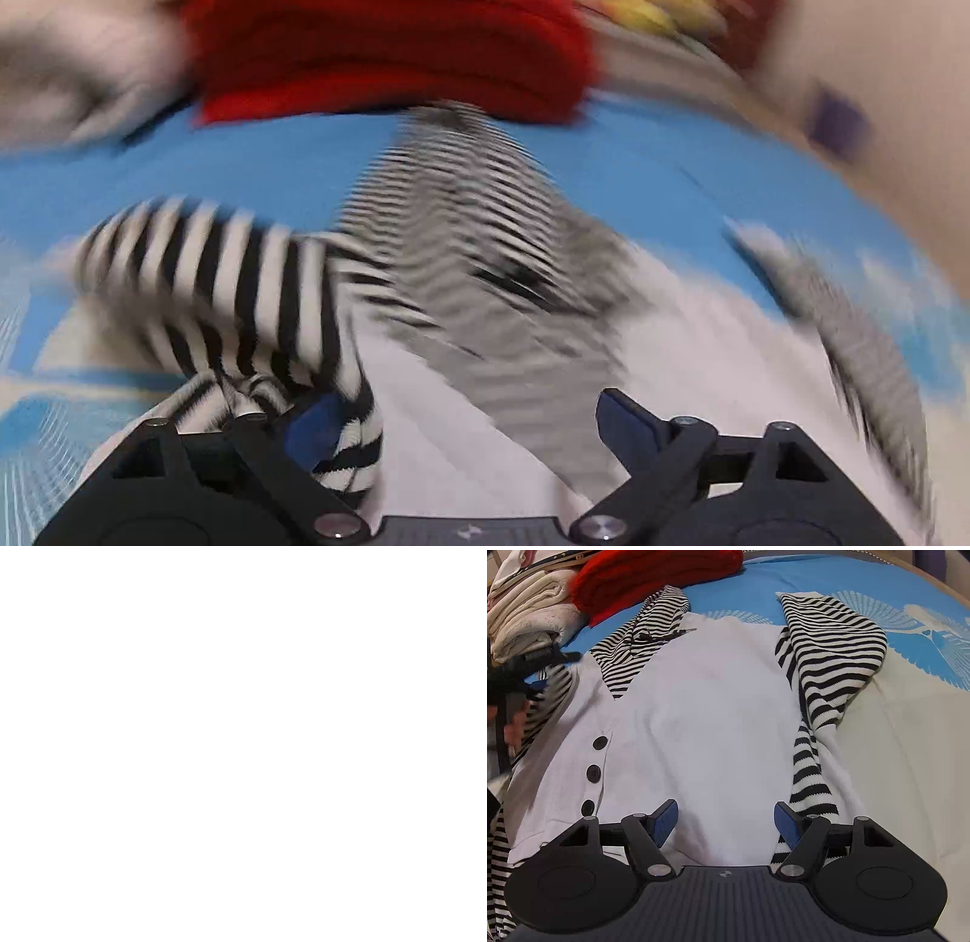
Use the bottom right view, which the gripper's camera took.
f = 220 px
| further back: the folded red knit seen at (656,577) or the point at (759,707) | folded red knit seen at (656,577) |
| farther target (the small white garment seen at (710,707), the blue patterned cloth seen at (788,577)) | blue patterned cloth |
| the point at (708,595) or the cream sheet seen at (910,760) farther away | point at (708,595) |
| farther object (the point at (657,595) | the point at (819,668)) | point at (657,595) |
